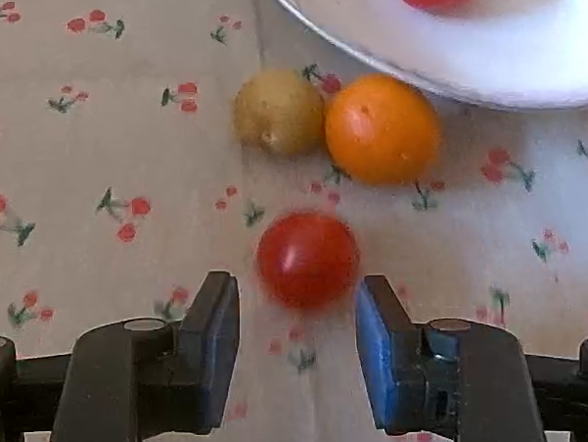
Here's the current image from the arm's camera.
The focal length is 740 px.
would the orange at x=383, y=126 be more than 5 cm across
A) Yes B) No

B)

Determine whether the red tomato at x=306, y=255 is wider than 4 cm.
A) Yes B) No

B)

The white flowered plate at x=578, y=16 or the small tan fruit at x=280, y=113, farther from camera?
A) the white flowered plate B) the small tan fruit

A)

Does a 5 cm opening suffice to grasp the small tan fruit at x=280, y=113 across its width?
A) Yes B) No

A)

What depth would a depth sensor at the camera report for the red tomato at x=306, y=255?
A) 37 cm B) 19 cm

B)

